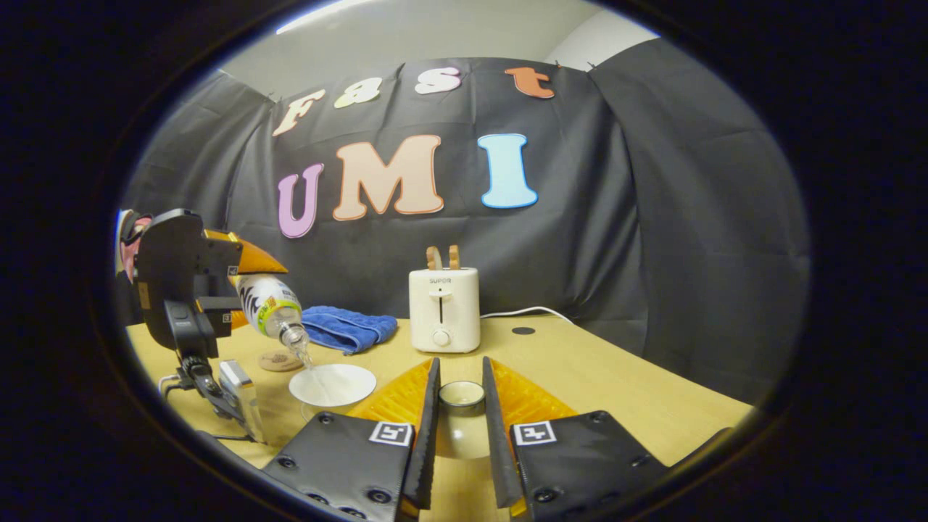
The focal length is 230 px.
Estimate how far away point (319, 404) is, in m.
0.141
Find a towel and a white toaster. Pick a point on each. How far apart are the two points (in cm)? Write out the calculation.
Towel: pixel (346, 330), depth: about 43.5 cm
White toaster: pixel (443, 288), depth: about 42.1 cm
Gap across the image: about 24.0 cm
Depth gap = 43.5 - 42.1 = 1.4 cm
Distance = sqrt(gap across the image^2 + depth gap^2) = sqrt(24.0^2 + 1.4^2) = 24.0 cm
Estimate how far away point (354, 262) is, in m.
0.761
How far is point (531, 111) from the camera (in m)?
0.734
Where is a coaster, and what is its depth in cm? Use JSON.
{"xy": [278, 361], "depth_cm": 27.9}
